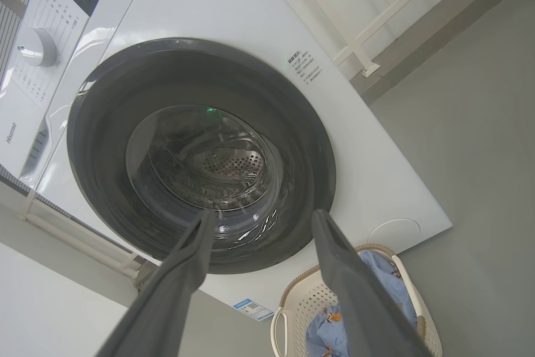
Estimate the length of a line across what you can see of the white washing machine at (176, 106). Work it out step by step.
Actual size ≈ 84.0 cm
Edge pixels: (22, 21), (419, 242)
Apparent size = √((419 − 22)² + (242 − 21)²) = 454 px
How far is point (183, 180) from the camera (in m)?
0.531
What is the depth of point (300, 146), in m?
0.393
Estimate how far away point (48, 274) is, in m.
1.344
